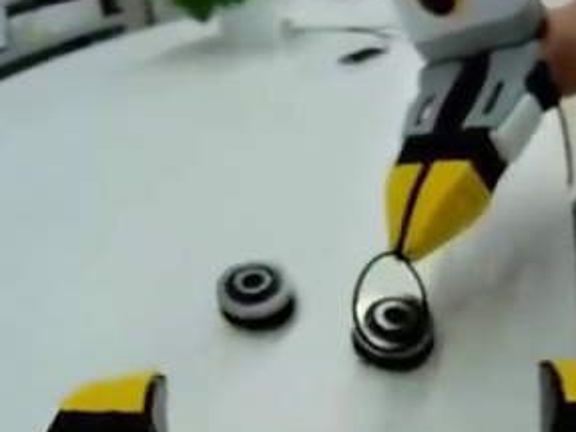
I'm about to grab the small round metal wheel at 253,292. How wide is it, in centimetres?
About 4.1 cm.
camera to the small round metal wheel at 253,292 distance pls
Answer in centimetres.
About 21.6 cm.
